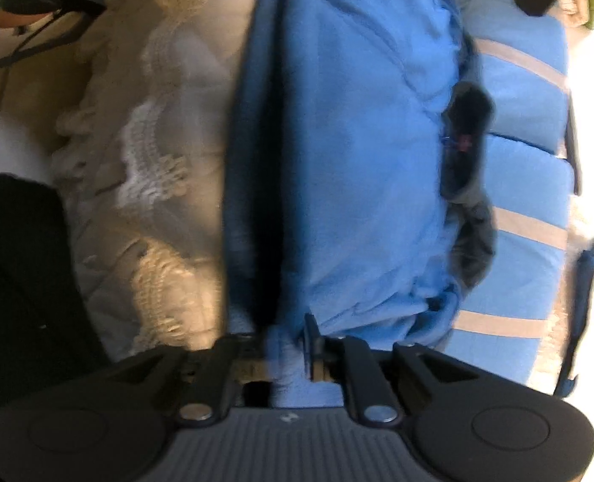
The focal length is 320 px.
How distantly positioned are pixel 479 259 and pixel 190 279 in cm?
53.6

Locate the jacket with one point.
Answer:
(353, 150)

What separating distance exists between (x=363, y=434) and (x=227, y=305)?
0.386 ft

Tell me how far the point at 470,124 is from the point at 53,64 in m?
0.64

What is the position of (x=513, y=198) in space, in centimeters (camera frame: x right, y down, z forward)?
(45.8, -9.3, 54.8)

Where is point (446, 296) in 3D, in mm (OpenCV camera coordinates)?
(224, 81, 428)

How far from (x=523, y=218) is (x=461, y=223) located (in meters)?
0.18

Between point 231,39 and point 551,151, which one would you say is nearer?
point 231,39

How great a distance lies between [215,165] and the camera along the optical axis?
147 mm

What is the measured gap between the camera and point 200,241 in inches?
5.91

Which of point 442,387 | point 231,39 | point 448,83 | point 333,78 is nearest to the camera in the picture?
point 442,387

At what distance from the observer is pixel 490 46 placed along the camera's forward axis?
20.24 inches

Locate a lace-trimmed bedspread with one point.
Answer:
(141, 150)

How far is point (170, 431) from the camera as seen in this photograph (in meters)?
0.05

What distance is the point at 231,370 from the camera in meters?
0.07

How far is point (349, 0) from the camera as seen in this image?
154mm

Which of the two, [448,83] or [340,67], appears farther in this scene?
[448,83]

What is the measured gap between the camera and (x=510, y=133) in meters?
0.56

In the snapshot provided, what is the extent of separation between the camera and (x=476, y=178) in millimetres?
439
